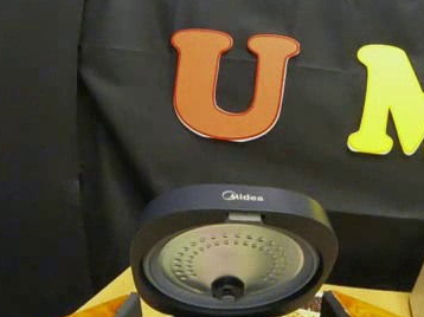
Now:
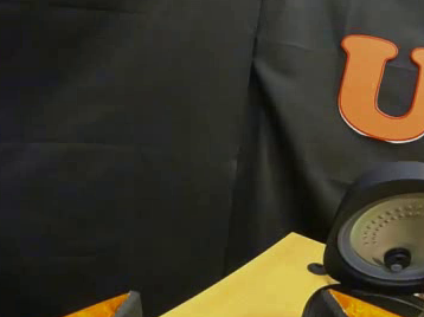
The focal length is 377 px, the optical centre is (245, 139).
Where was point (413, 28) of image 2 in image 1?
[250, 15]
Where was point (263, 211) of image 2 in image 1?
[117, 230]
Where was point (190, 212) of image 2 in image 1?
[41, 241]
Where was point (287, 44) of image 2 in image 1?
[113, 48]
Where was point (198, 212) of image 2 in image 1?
[50, 239]
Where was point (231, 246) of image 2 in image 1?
[98, 269]
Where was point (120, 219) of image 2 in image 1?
out of view
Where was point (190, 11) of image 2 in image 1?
[2, 25]
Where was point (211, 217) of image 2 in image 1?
[66, 242]
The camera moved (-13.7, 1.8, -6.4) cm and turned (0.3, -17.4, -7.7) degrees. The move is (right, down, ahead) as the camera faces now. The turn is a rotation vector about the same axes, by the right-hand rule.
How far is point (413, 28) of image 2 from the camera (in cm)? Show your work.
In image 1: (250, 15)
Lens distortion: too large to triangulate
Depth by eye ≈ 93.1 cm
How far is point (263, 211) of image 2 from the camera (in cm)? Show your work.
In image 1: (117, 230)
Lens distortion: too large to triangulate
Depth by eye ≈ 116.7 cm
